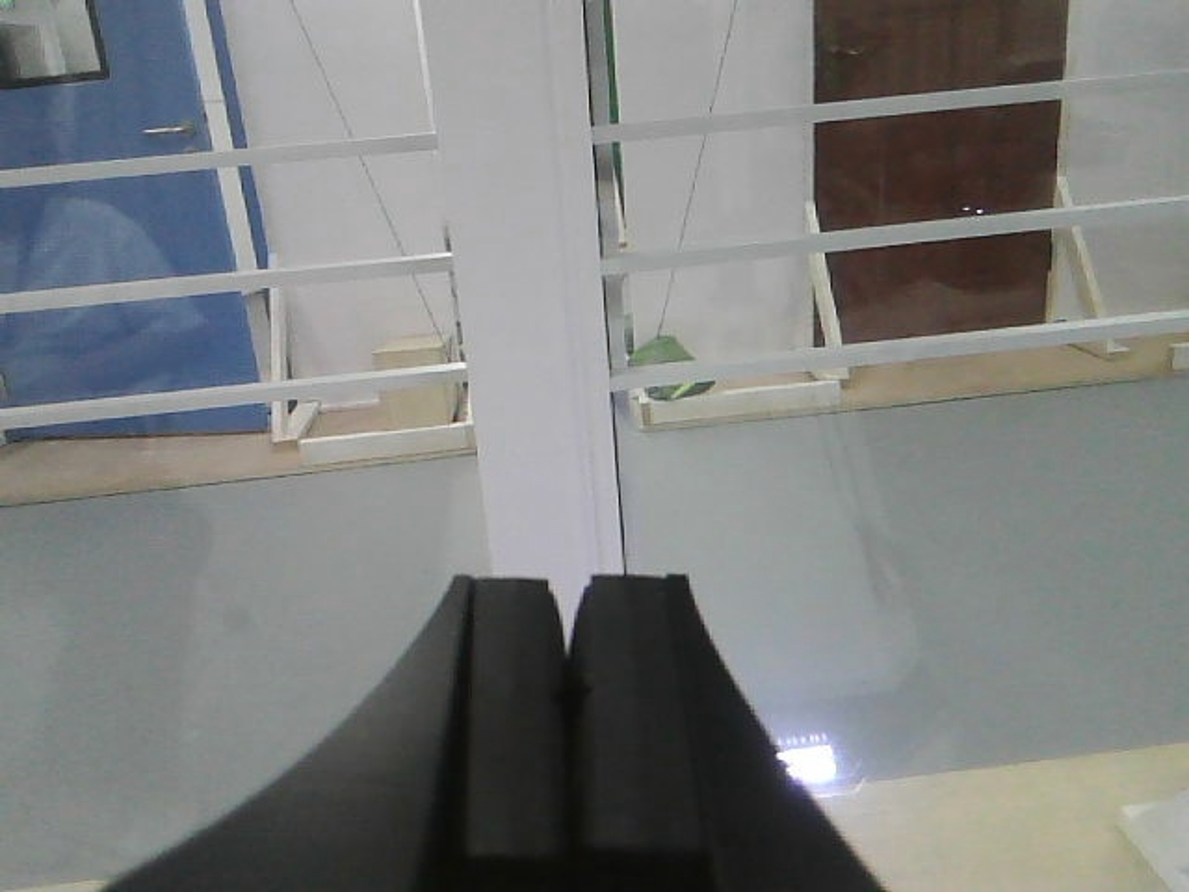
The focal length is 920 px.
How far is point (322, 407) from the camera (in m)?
0.549
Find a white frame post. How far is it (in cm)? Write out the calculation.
Pixel: (506, 60)
Edge pixels: (461, 312), (602, 302)
Span in pixels = sqrt((602 - 461)^2 + (312 - 302)^2) = 141 px
Actual span: about 7.1 cm
Distance from the camera = focal length * actual span / span in pixels = 920 * 7.1 / 141 = 46.3 cm
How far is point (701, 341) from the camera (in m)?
0.514
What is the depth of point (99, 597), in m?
0.611
